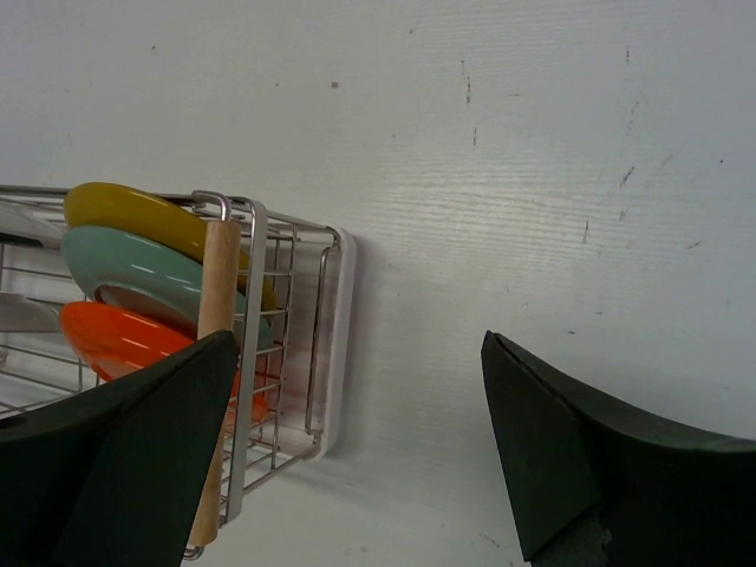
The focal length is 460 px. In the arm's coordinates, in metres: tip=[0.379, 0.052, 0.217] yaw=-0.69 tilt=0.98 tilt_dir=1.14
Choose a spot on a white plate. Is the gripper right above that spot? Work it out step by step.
White plate: at (21, 227)
Where the gripper would land: (470, 324)
Gap right in the picture ≈ -0.297 m
Gap up in the picture ≈ 0.069 m
Picture right, in the arm's axes = (cos(yaw), sin(yaw)) = (cos(-0.69), sin(-0.69)) = (0.771, -0.637)
Picture up, in the arm's axes = (-sin(yaw), cos(yaw)) = (0.637, 0.771)
Move = gap right · picture right + gap up · picture up = -0.297 · (0.771, -0.637) + 0.069 · (0.637, 0.771) = (-0.185, 0.242) m
Goal = tip + move = (0.379, 0.052) + (-0.185, 0.242) = (0.194, 0.294) m
Distance to move = √((-0.185)² + 0.242²) = 0.305 m
Lined up (within 0.02 m)? 0.305 ≥ 0.02, so no
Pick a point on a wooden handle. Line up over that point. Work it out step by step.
Wooden handle: at (225, 233)
Where the gripper would land: (470, 324)
Gap right in the picture ≈ -0.075 m
Gap up in the picture ≈ 0.043 m
Picture right, in the arm's axes = (cos(yaw), sin(yaw)) = (cos(-0.69), sin(-0.69)) = (0.771, -0.637)
Picture up, in the arm's axes = (-sin(yaw), cos(yaw)) = (0.637, 0.771)
Move = gap right · picture right + gap up · picture up = -0.075 · (0.771, -0.637) + 0.043 · (0.637, 0.771) = (-0.030, 0.081) m
Goal = tip + move = (0.379, 0.052) + (-0.030, 0.081) = (0.349, 0.133) m
Distance to move = √((-0.030)² + 0.081²) = 0.086 m
Lined up before the move (within 0.02 m)? 0.086 ≥ 0.02, so no
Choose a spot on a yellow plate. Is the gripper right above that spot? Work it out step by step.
Yellow plate: at (111, 206)
Where the gripper would land: (470, 324)
Gap right in the picture ≈ -0.172 m
Gap up in the picture ≈ 0.068 m
Picture right, in the arm's axes = (cos(yaw), sin(yaw)) = (cos(-0.69), sin(-0.69)) = (0.771, -0.637)
Picture up, in the arm's axes = (-sin(yaw), cos(yaw)) = (0.637, 0.771)
Move = gap right · picture right + gap up · picture up = -0.172 · (0.771, -0.637) + 0.068 · (0.637, 0.771) = (-0.089, 0.162) m
Goal = tip + move = (0.379, 0.052) + (-0.089, 0.162) = (0.290, 0.214) m
Distance to move = √((-0.089)² + 0.162²) = 0.185 m
Lined up (within 0.02 m)? 0.185 ≥ 0.02, so no
